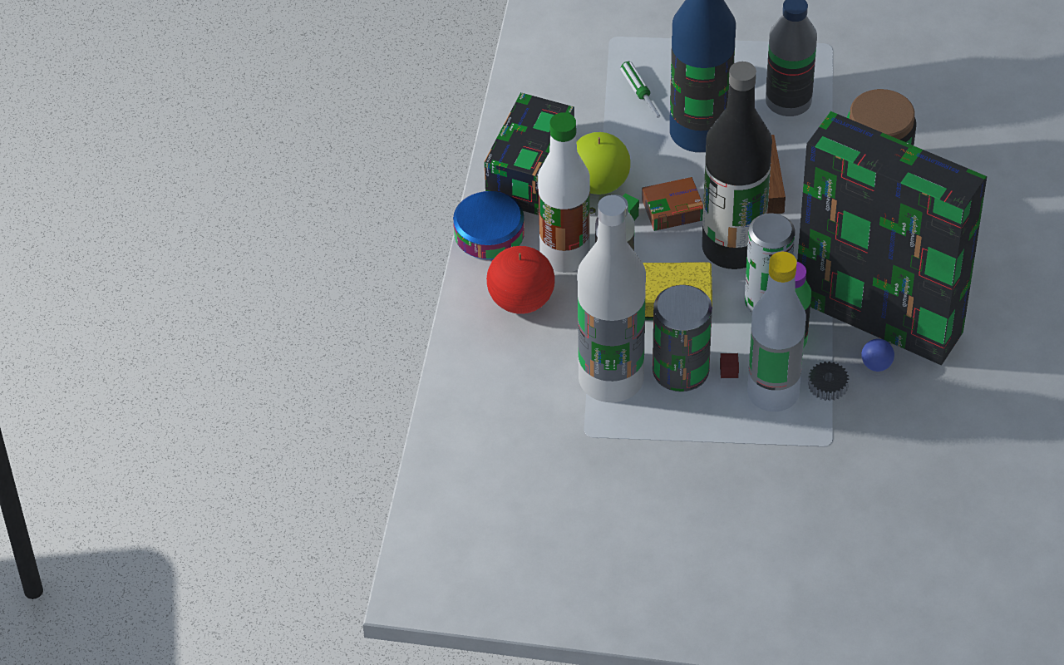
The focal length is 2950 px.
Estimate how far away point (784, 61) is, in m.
3.60
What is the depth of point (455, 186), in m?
4.79
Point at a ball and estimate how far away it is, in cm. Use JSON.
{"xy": [878, 355], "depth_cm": 339.3}
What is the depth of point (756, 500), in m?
3.31
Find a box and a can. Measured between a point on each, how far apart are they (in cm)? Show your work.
Box: pixel (522, 150), depth ~ 355.0 cm
Can: pixel (682, 337), depth ~ 332.4 cm
Difference in the image plane ~ 28.9 cm
Depth difference = 355.0 - 332.4 = 22.6 cm
Distance = sqrt(difference in the image plane**2 + depth difference**2) = sqrt(28.9**2 + 22.6**2) = 36.7 cm
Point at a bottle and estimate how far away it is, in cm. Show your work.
Position in the image: (564, 199)
Edges: (539, 193), (590, 191)
Size in pixels = sqrt((590 - 539)**2 + (193 - 191)**2) = 51 px
Actual size ~ 5.9 cm
Depth = focal length * actual size / size in pixels = 2950 * 5.9 / 51 = 341.3 cm
